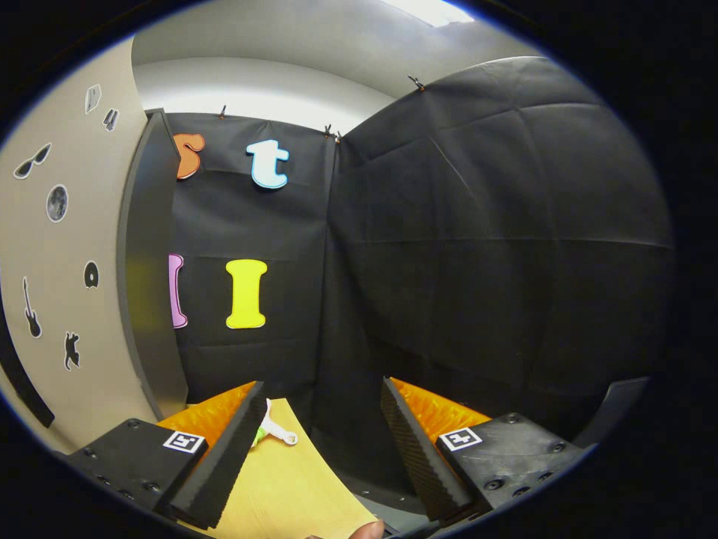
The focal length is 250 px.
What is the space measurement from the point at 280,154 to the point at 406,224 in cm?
72.1

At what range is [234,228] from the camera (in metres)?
0.87

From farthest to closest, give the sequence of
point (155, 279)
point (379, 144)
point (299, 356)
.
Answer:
point (299, 356) > point (379, 144) > point (155, 279)

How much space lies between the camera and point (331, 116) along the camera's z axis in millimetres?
1273

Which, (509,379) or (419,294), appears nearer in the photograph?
(509,379)

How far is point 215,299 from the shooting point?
32.02 inches

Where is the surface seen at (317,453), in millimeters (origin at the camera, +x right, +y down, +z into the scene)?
(-86, 574, 472)

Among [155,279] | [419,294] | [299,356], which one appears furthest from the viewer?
[299,356]

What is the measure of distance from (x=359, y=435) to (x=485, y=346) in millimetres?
745

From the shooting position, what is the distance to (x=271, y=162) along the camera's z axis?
943 millimetres

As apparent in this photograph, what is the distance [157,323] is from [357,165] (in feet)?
3.27

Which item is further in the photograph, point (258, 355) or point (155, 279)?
point (258, 355)

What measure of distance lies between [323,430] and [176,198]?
57.07 inches

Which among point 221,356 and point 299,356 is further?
point 299,356

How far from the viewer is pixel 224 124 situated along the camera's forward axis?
786 millimetres

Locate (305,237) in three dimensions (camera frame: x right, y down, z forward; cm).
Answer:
(-24.2, -16.7, 107.5)

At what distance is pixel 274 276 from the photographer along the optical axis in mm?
982

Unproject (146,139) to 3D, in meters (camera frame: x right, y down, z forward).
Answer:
(-0.384, -0.292, 0.250)

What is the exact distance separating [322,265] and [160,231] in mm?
763

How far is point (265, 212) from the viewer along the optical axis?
0.96 metres

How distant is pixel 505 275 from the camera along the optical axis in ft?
1.57

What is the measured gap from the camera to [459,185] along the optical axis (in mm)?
575

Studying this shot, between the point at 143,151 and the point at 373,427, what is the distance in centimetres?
119.4
